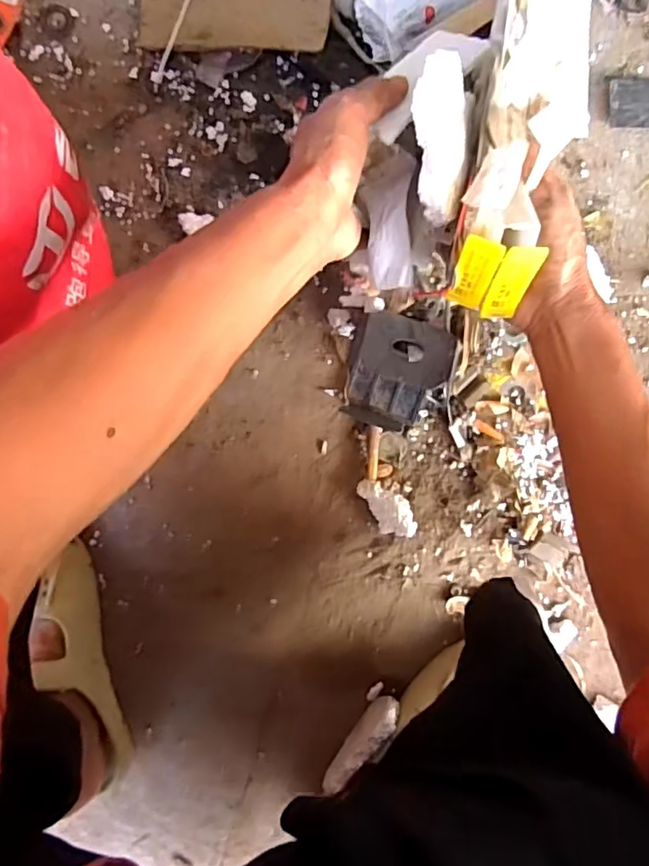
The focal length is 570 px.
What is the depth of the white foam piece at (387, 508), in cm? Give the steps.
Edge pixels: (364, 478), (399, 538)
Physical span ≈ 6.1 cm
Span in the image = sqrt((399 - 364)^2 + (538 - 478)^2) = 69 px
Distance from the camera = focal length * physical span / span in the image = 570 * 6.1 / 69 = 50.4 cm
